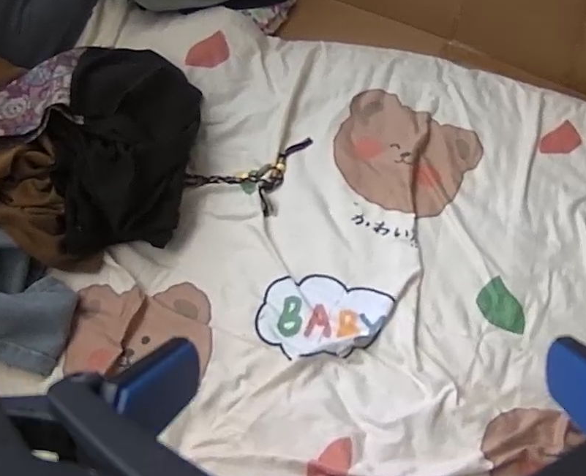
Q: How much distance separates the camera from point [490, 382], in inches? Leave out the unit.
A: 21.9
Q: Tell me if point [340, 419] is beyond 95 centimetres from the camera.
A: no
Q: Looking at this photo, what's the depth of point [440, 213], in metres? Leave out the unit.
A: 0.672
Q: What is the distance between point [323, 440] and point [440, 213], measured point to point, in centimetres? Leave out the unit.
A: 32.1
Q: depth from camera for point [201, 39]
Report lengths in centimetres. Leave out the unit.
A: 79.0
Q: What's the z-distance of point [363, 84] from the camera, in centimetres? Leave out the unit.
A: 78.8
